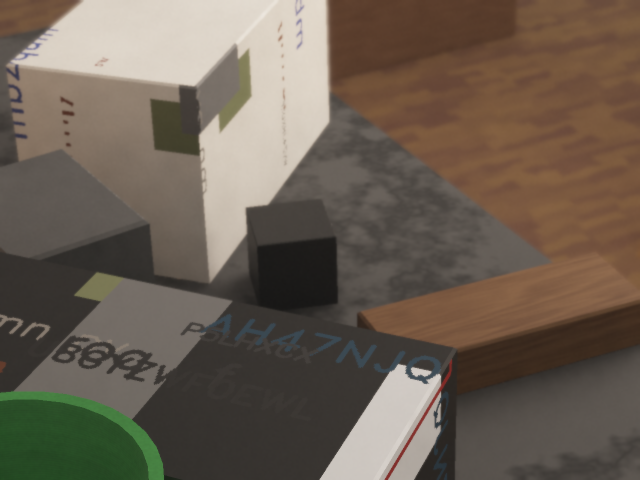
the box at <179, 110> to the block at <292, 255> straight line (cm):
6.0
nearer the camera, the spot at <2, 160> or the box at <179, 110>:
box at <179, 110>
the spot at <574, 127> depth value (cm):
258.2
